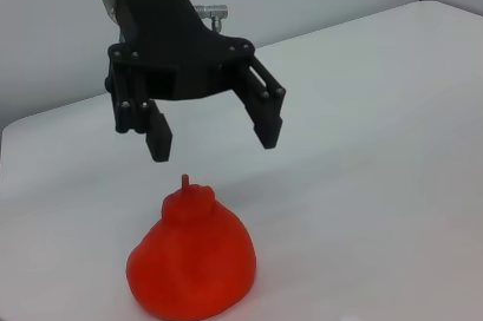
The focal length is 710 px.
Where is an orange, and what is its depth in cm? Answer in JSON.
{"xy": [190, 261], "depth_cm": 44.5}
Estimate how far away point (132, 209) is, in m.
0.611
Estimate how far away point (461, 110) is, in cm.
65.8
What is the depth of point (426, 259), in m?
0.469
